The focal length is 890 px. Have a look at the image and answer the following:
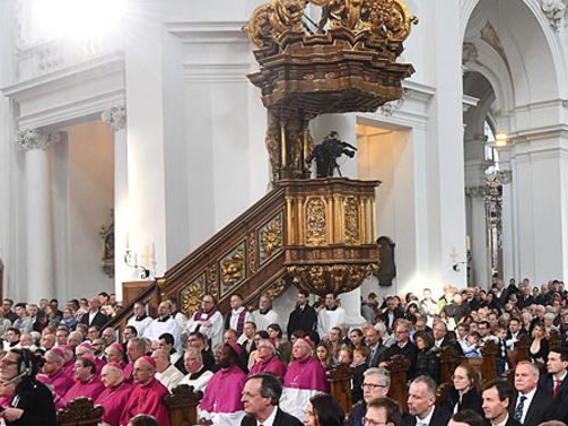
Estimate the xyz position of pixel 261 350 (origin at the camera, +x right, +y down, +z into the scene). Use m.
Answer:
(-0.17, 1.08, 6.98)

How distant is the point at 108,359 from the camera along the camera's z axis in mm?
8121

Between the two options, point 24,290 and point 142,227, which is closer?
point 142,227

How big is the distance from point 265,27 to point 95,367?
5.42 meters

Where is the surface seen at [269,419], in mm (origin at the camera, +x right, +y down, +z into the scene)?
(-84, 1232, 5280)

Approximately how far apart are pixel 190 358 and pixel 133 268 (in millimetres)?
5168

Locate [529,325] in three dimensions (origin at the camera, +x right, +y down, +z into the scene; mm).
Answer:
(3066, 1411, 10873)

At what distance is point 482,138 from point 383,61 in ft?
44.7

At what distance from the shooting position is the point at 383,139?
15721mm

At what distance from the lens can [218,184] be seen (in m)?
12.9

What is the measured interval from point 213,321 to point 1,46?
27.3 feet

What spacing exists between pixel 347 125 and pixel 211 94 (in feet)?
6.81

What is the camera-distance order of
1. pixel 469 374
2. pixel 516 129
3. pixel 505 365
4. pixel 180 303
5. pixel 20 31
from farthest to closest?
pixel 516 129 → pixel 20 31 → pixel 180 303 → pixel 505 365 → pixel 469 374

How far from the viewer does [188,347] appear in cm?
825

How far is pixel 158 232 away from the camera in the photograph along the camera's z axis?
41.8 ft

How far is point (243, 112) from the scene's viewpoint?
13.0 meters

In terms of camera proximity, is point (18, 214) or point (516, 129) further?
point (516, 129)

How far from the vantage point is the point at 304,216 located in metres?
11.3

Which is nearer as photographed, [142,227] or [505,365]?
[505,365]

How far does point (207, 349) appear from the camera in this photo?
28.4 ft

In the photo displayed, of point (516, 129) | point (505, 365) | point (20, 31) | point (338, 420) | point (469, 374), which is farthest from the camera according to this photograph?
point (516, 129)

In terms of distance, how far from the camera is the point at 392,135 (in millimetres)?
15570

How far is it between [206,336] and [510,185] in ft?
43.5
